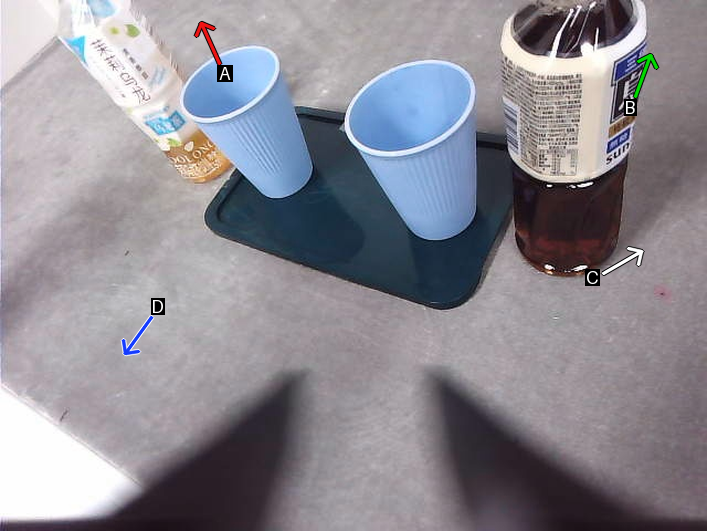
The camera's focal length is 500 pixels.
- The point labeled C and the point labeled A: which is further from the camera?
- The point labeled A.
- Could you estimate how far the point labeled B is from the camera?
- 41.9 cm.
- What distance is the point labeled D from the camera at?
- 42.1 cm.
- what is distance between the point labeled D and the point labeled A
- 49.6 cm.
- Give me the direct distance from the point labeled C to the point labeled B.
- 19.5 cm.
